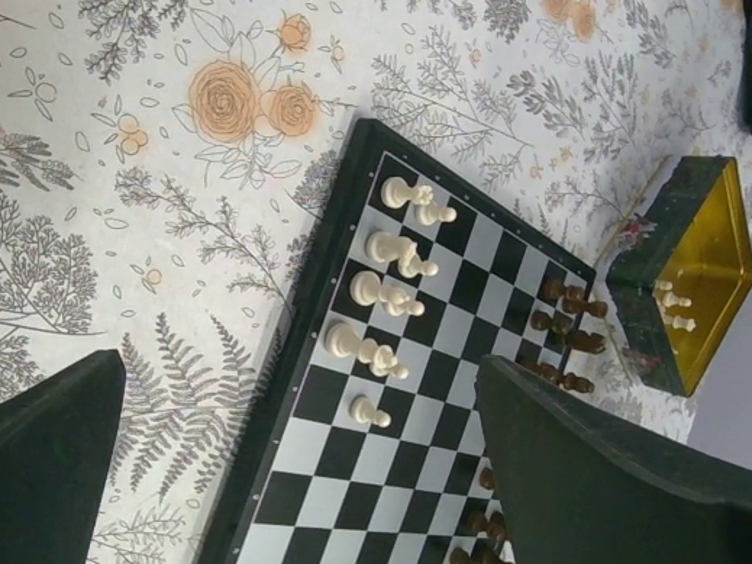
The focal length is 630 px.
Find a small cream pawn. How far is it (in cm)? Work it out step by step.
Location: (400, 193)
Edges: (381, 192), (432, 192)
Span in pixels = 432 - 381 = 51 px
Actual span ~ 3.0 cm
Depth = focal length * actual span / span in pixels = 630 * 3.0 / 51 = 37.1 cm
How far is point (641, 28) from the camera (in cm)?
52.3
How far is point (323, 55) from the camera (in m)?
0.336
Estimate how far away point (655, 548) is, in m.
0.074
